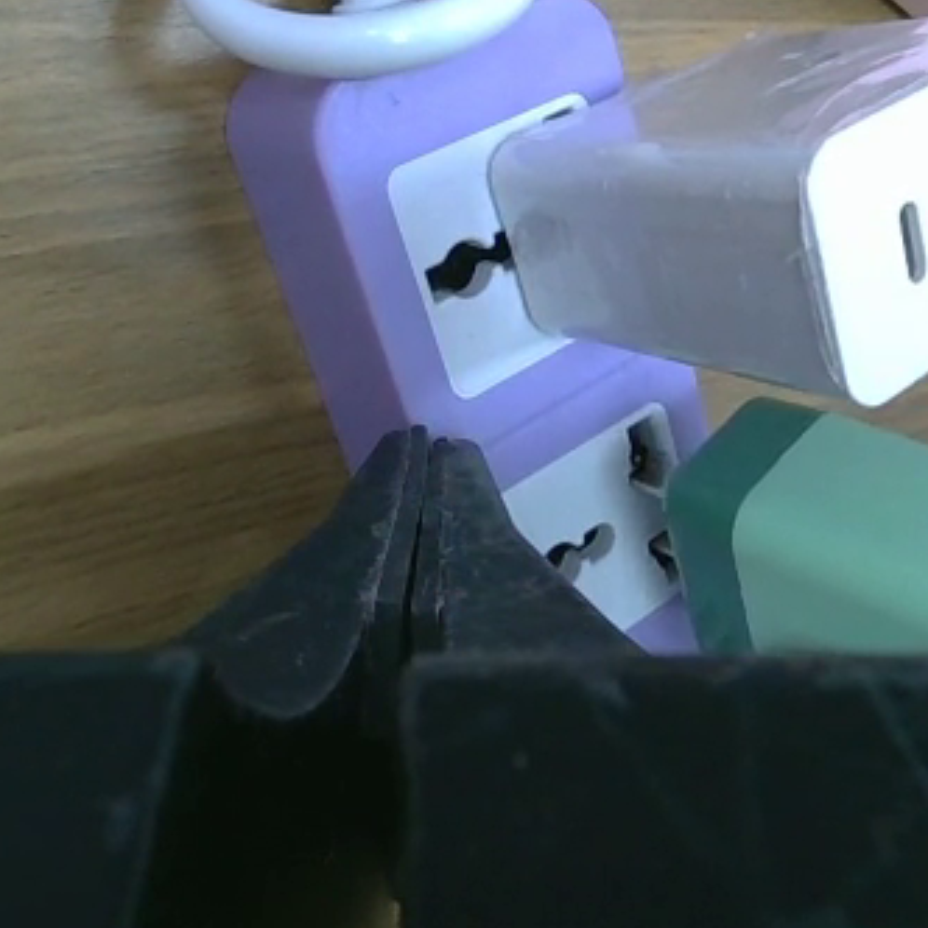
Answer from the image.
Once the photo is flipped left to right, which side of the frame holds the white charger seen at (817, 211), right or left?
Left
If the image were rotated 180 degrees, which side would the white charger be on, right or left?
Left
